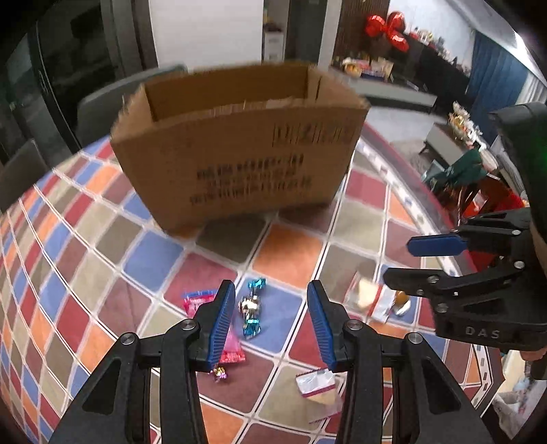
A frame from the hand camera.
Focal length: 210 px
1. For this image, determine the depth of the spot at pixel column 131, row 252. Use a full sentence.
Seen from the camera, the spot at pixel column 131, row 252 lies at a depth of 23.3 centimetres.
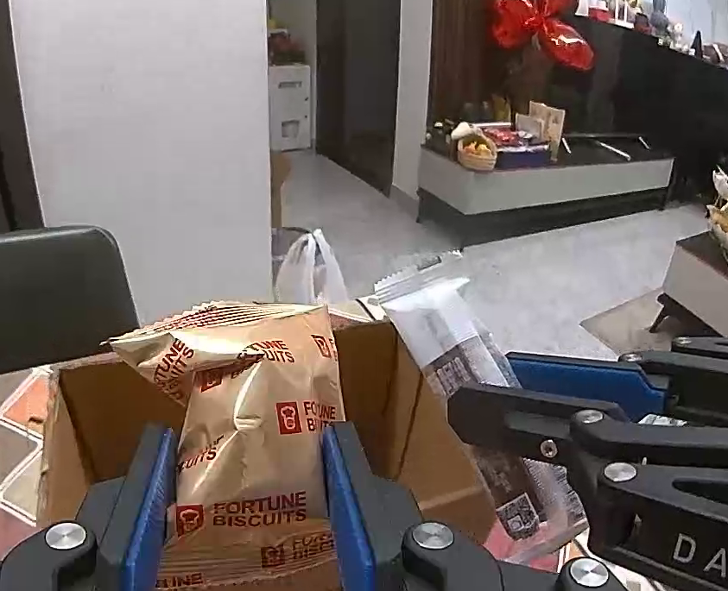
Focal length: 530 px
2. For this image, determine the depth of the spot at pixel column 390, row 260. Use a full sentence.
Seen from the camera, the spot at pixel column 390, row 260 lies at a depth of 228.5 centimetres.
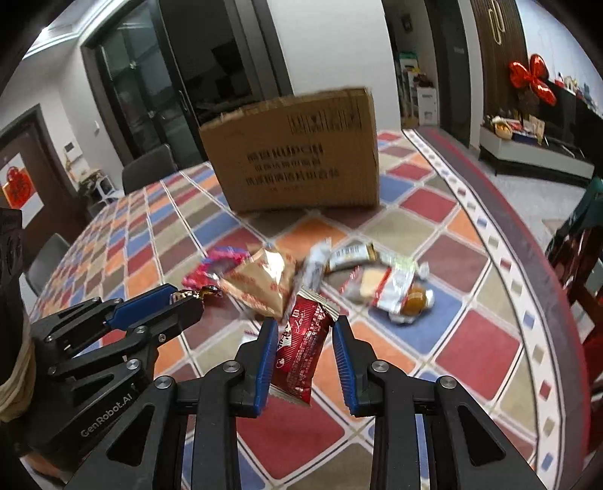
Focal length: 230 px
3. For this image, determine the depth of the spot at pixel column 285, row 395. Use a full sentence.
Seen from the camera, the spot at pixel column 285, row 395 lies at a depth of 10.0 centimetres.
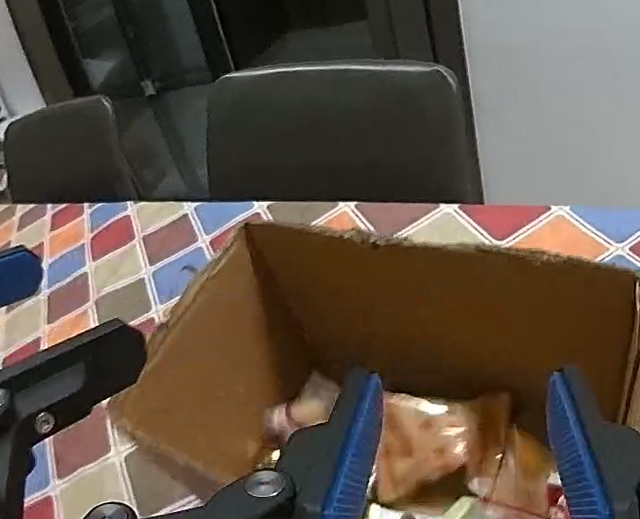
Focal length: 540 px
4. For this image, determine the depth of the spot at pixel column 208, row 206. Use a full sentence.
Seen from the camera, the spot at pixel column 208, row 206 lies at a depth of 65.9 centimetres.
